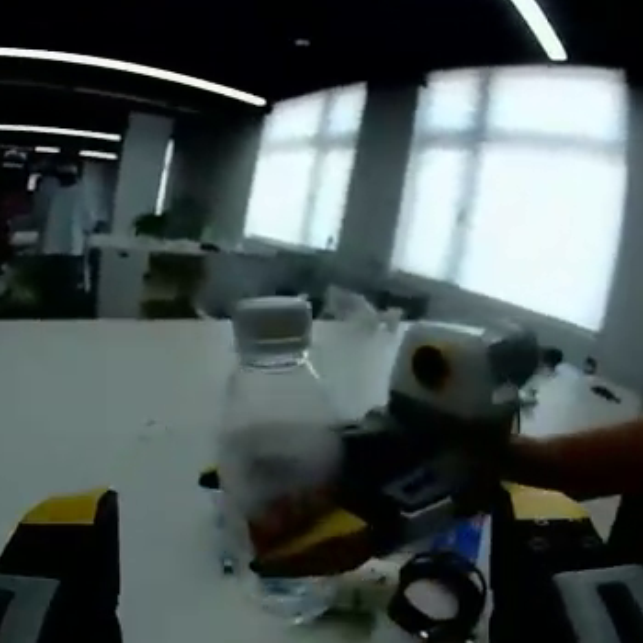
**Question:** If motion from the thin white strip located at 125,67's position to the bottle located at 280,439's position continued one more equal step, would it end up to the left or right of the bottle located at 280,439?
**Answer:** right

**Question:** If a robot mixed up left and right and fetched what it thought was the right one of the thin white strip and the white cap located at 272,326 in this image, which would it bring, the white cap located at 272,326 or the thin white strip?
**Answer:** the thin white strip

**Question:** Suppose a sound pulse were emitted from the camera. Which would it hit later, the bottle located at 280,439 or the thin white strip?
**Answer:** the thin white strip

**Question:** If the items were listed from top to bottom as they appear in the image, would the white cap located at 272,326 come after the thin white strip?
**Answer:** yes

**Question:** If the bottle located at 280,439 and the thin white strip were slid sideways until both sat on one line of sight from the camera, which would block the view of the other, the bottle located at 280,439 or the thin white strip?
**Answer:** the bottle

